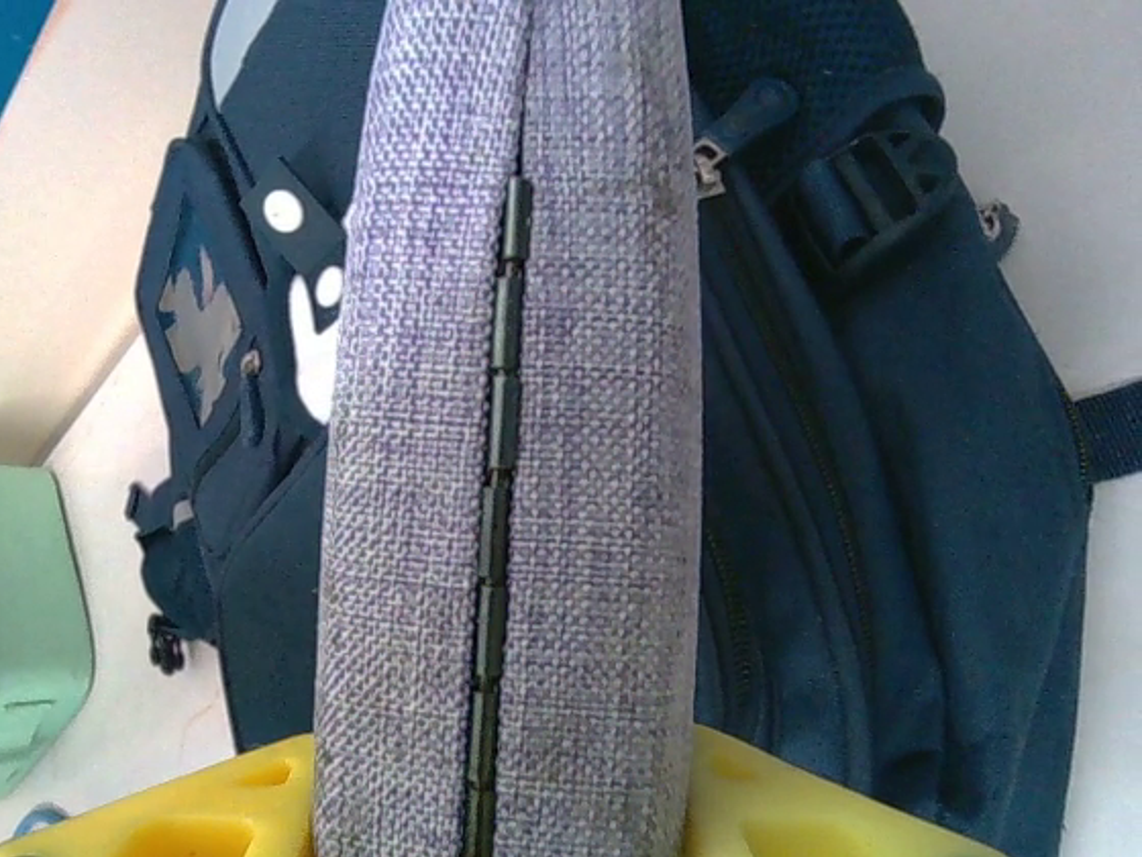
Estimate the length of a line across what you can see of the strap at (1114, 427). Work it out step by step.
Actual span ≈ 2.3 cm
Edges: (1107, 391), (1125, 473)
Span in pixels = √((1125 − 1107)² + (473 − 391)²) = 84 px
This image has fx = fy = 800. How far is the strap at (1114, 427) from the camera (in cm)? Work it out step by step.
Depth = focal length × actual span ÷ span in pixels = 800 × 2.3 ÷ 84 = 21.9 cm
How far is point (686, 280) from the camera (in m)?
0.068
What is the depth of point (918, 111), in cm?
19.4
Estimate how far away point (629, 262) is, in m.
0.066
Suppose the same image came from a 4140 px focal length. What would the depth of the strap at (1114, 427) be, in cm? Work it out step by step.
Depth = focal length × actual span ÷ span in pixels = 4140 × 2.3 ÷ 84 = 113.4 cm
